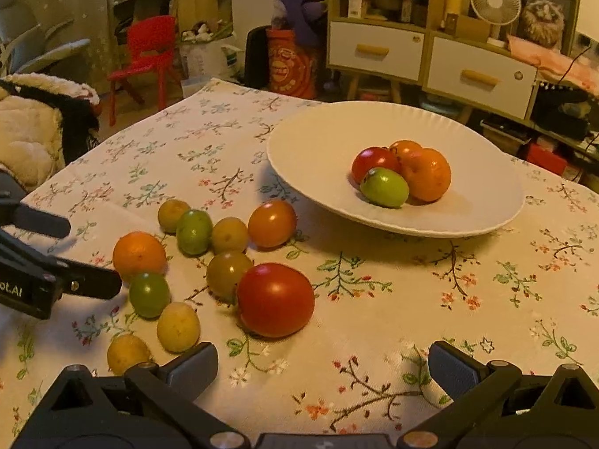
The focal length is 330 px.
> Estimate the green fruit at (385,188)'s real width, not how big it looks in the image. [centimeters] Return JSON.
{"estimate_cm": 3.4}
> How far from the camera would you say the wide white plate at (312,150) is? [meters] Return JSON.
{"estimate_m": 0.266}
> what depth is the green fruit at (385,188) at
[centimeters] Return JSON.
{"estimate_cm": 22.1}
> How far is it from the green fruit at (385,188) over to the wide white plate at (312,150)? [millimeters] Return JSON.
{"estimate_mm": 82}
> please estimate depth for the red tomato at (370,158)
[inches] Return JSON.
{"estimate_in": 9.5}
